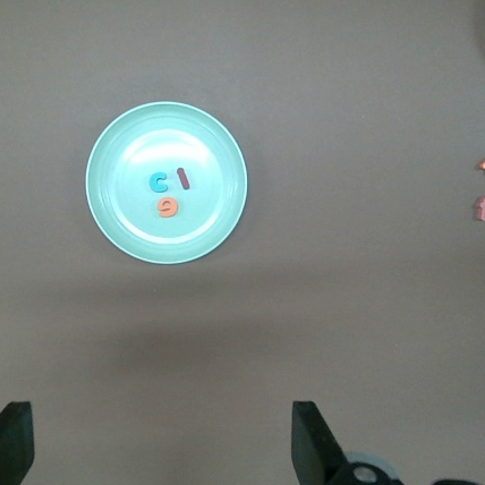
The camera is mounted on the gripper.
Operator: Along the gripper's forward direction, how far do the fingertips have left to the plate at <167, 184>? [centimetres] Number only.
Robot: 39.9
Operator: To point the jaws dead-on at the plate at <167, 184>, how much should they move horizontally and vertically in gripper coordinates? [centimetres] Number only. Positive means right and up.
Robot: [-2.1, 10.4]
